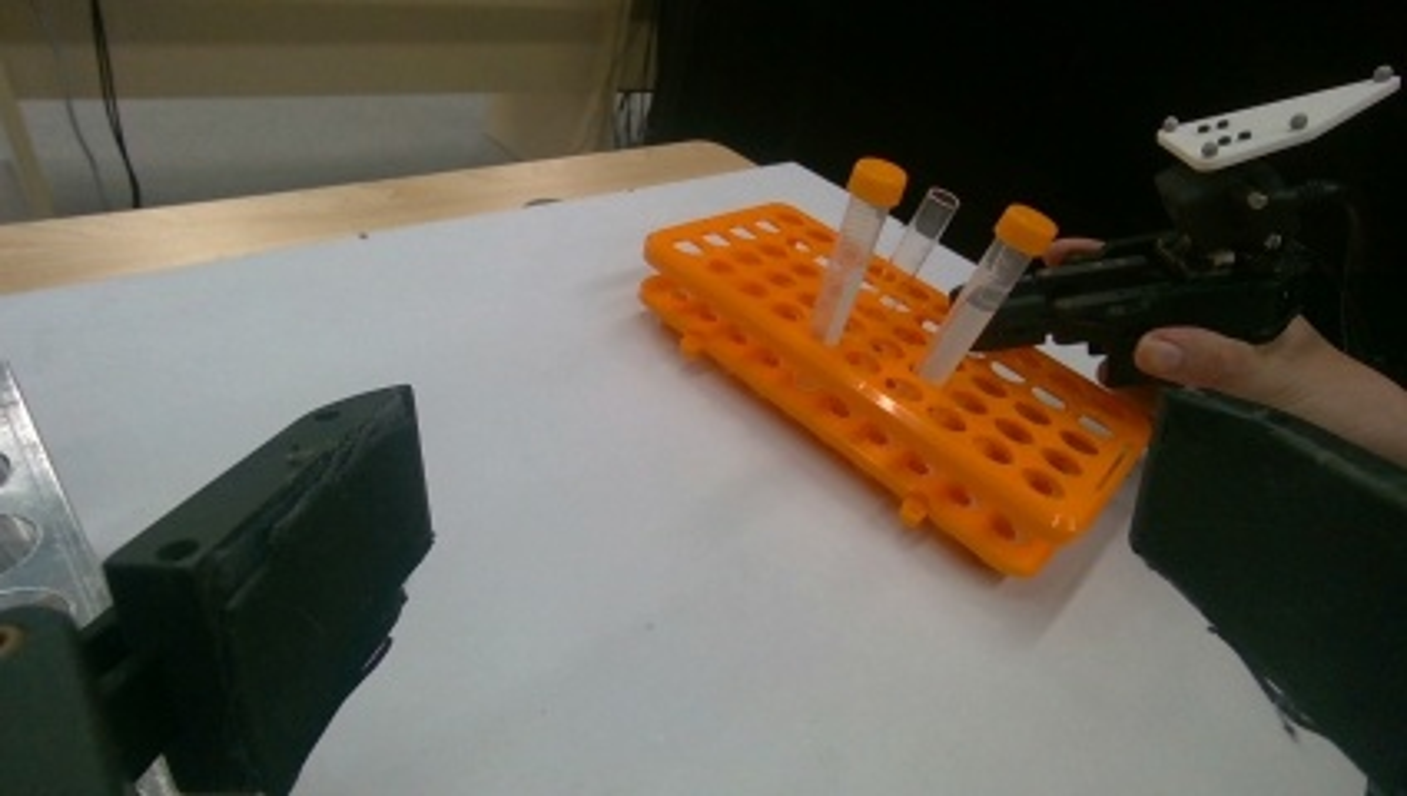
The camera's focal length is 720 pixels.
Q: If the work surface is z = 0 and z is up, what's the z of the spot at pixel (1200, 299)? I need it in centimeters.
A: 11.5 cm
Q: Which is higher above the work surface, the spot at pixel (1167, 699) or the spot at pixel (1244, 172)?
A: The spot at pixel (1244, 172)
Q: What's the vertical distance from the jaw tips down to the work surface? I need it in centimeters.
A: 15.0 cm
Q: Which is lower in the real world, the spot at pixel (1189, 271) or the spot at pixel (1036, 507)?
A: The spot at pixel (1036, 507)
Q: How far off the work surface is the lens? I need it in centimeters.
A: 21.6 cm
